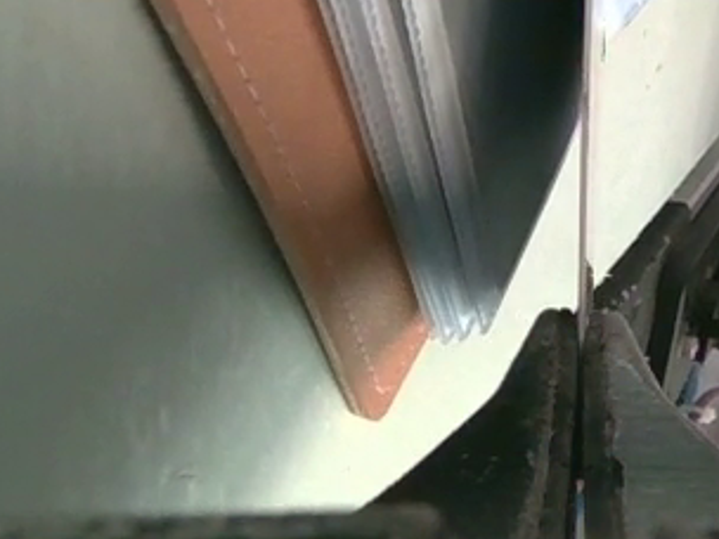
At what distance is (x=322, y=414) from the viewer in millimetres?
145

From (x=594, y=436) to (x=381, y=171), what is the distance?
0.043 meters

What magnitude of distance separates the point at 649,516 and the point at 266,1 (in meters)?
0.057

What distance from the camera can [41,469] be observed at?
9.8 cm

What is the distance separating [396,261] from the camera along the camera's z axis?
138mm

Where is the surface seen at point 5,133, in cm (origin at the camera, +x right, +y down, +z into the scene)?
(-2.6, -1.0, 8.4)

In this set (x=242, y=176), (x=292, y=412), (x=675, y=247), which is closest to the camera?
(x=242, y=176)

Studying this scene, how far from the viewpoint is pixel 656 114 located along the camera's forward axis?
0.277 m

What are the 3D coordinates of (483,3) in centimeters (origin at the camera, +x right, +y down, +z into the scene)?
(1.5, -3.1, 11.9)

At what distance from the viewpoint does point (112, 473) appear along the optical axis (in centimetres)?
10.8

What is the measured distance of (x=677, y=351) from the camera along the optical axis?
366mm

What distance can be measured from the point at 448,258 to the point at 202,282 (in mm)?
39

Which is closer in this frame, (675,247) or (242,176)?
(242,176)

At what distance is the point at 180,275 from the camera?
10.8cm

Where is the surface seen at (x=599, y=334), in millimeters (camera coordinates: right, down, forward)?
(31, 8, 128)

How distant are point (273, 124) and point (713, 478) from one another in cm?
5.5

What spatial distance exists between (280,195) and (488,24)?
0.110ft

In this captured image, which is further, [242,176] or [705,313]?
[705,313]

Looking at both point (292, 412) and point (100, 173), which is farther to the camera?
point (292, 412)

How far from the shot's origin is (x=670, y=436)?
0.305 ft

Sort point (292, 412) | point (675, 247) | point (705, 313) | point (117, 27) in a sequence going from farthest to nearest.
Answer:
1. point (705, 313)
2. point (675, 247)
3. point (292, 412)
4. point (117, 27)

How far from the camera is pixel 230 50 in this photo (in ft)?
0.317

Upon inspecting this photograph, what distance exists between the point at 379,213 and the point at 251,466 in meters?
0.034
